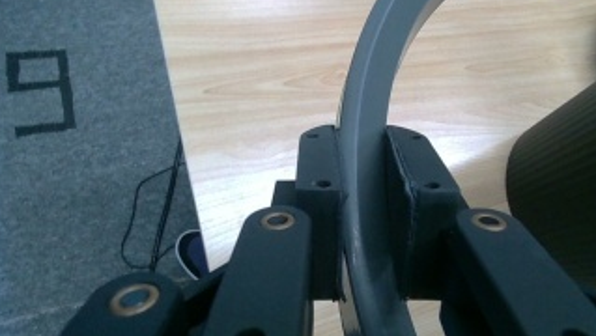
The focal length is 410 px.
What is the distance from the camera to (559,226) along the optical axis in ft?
1.136

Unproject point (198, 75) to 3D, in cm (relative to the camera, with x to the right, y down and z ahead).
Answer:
(-9.1, -8.6, 38.9)

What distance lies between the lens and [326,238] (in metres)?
0.085

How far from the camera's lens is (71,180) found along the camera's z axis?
94.4 cm

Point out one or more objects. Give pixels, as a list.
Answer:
- grey ring (370, 109)

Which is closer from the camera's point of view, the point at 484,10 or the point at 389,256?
the point at 389,256

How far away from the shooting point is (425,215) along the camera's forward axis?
0.078m

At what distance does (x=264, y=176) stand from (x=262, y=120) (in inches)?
2.18

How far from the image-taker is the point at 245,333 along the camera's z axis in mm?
55

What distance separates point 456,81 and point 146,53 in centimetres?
86.9

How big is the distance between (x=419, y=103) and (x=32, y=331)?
2.799ft

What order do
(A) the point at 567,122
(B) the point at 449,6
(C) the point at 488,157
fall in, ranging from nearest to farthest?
(A) the point at 567,122 < (C) the point at 488,157 < (B) the point at 449,6

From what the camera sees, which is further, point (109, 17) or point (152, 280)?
point (109, 17)

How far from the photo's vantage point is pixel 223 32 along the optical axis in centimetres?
41.0

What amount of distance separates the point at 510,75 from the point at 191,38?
364 mm

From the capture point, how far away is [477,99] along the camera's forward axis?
444 mm

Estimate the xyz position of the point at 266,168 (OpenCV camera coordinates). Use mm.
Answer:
(-28, 1, 369)

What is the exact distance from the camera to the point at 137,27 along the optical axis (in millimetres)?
1101
